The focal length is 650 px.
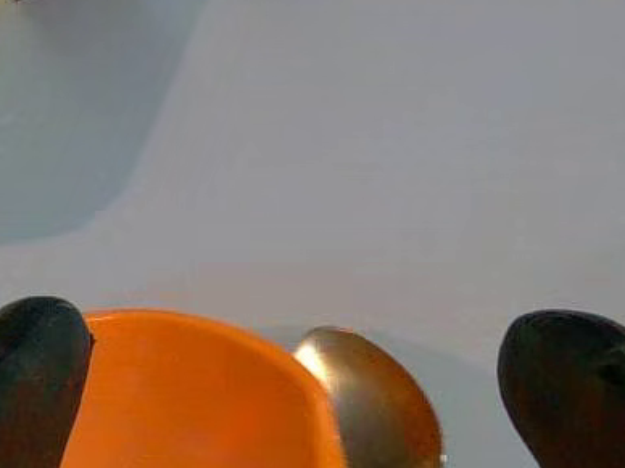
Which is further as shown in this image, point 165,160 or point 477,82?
point 165,160

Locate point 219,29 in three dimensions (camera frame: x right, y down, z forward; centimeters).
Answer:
(-5.8, -12.7, 41.4)

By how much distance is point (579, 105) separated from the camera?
0.799 ft

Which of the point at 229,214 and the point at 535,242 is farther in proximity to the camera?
the point at 229,214

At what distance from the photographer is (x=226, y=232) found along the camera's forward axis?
27.5 centimetres

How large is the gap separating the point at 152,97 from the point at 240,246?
16.8cm

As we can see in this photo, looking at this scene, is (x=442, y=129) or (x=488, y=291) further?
(x=442, y=129)

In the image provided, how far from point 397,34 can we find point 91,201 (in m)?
0.175

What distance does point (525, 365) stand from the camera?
0.096 m

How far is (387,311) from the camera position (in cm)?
21.5

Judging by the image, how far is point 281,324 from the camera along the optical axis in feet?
0.755

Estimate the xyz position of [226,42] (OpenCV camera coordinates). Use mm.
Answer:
(-52, -114, 397)

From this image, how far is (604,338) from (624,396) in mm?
11

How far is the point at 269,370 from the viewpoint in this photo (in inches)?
6.01

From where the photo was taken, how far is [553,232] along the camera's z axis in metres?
0.210

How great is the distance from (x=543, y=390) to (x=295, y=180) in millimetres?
196

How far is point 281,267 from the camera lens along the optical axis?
0.247 m

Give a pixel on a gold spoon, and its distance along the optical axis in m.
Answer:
[379, 441], 0.183 m
